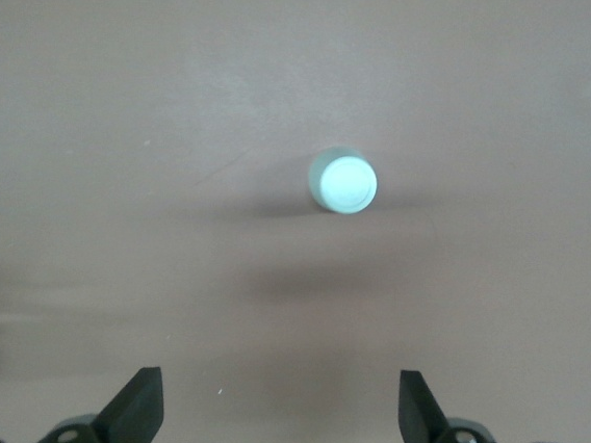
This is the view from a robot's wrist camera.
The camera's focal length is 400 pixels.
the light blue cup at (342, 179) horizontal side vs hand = right
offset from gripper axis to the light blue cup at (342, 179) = right by 44 mm, up by 85 mm
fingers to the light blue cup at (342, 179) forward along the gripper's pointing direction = 247 mm
